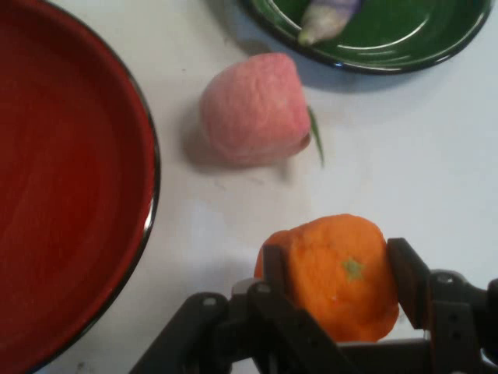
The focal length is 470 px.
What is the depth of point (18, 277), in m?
0.27
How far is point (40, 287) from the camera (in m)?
0.27
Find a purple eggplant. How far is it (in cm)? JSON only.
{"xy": [327, 15], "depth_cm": 32.0}
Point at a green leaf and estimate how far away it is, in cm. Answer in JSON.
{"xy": [316, 135], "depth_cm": 32.9}
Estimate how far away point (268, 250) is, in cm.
17.2
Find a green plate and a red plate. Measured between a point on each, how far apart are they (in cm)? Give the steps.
Green plate: at (436, 43), depth ≈ 35.3 cm
Red plate: at (71, 195), depth ≈ 29.0 cm
Offset in the image plane ≈ 27.2 cm
Depth offset = 35.3 - 29.0 = 6.3 cm
Straight-line distance = √(offset in the image plane² + depth offset²) = √(27.2² + 6.3²) = 27.9 cm
